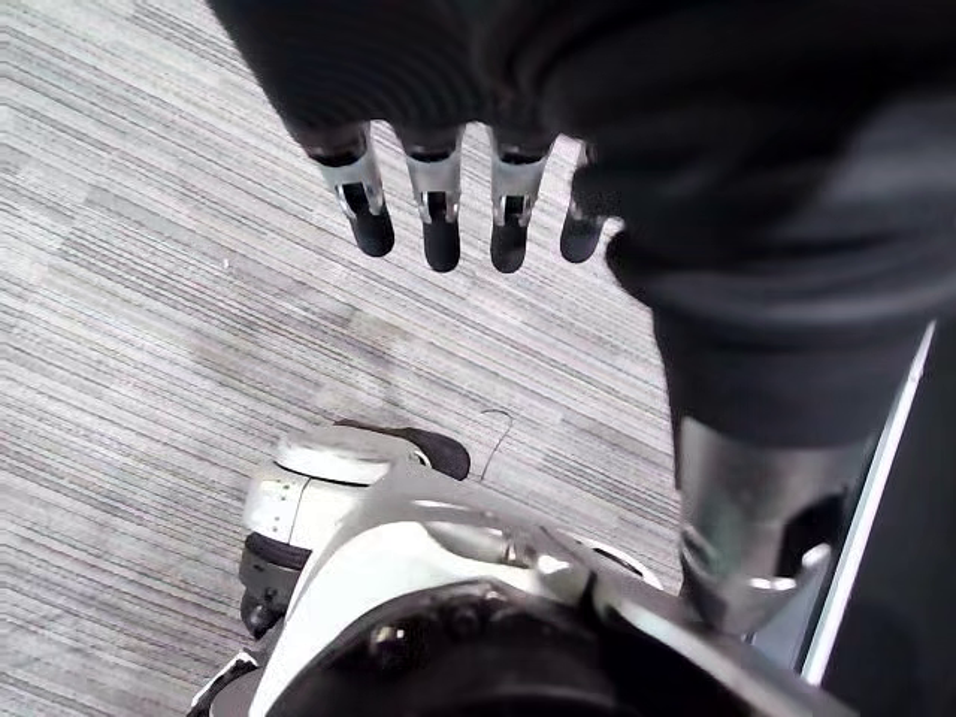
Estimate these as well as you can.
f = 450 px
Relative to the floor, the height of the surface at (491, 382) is zero centimetres.
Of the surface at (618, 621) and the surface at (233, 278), the surface at (233, 278) is lower.
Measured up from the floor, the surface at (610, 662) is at fifty-two centimetres.
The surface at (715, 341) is fifty-four centimetres above the floor.
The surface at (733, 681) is fifty-three centimetres above the floor.
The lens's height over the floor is sixty centimetres.
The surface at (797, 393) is fifty-five centimetres above the floor.
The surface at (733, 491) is fifty-three centimetres above the floor.
